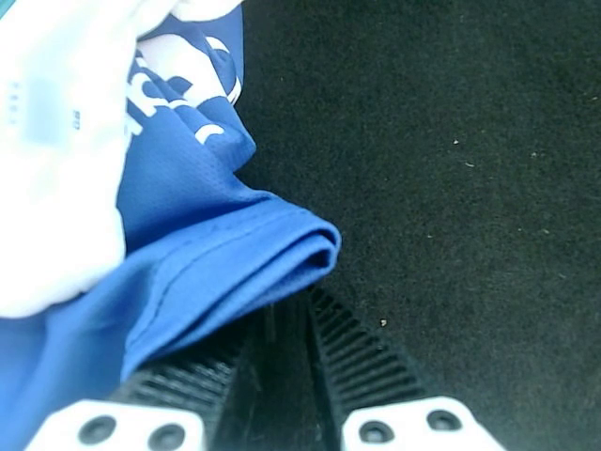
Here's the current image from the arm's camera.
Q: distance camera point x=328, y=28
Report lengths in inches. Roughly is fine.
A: about 6 inches
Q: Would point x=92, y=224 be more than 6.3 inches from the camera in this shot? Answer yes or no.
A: no
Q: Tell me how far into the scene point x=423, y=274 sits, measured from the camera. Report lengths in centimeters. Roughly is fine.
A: about 13 centimeters
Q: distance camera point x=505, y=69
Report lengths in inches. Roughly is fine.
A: about 6 inches
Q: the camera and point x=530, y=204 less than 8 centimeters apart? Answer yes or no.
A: no
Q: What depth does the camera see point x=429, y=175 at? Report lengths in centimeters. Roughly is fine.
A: about 14 centimeters
